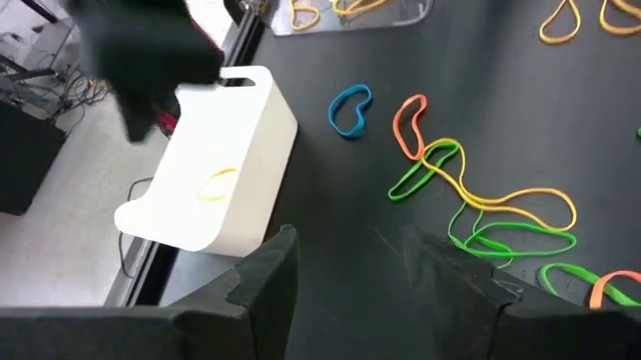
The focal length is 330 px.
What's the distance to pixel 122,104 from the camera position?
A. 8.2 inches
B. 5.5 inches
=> A.
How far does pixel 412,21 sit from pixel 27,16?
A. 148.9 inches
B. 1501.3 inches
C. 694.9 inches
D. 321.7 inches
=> A.
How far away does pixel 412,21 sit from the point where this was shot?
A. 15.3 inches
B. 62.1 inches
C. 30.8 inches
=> A.
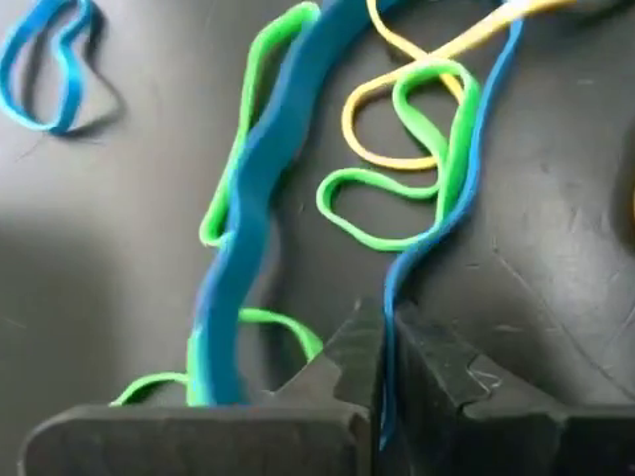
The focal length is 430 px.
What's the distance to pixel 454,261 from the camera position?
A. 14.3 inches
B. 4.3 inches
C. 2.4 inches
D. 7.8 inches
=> B.
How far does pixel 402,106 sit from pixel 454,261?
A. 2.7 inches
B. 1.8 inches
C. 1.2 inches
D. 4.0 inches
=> B.
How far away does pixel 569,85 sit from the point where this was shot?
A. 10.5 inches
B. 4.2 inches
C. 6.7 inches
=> B.
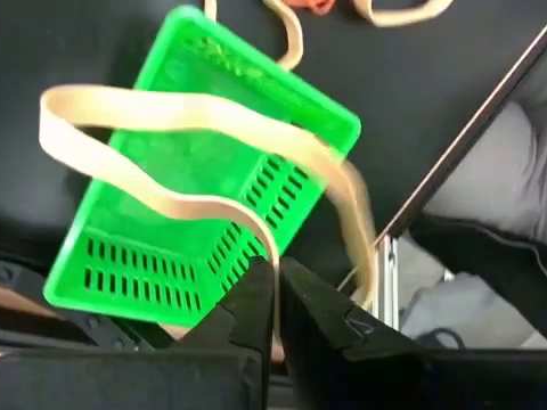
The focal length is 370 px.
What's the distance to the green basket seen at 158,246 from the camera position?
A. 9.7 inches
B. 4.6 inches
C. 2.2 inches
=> A.
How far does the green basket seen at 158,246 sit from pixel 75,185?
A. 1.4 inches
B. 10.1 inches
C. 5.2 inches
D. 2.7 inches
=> D.
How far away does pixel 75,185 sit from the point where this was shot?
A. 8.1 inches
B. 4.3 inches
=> A.
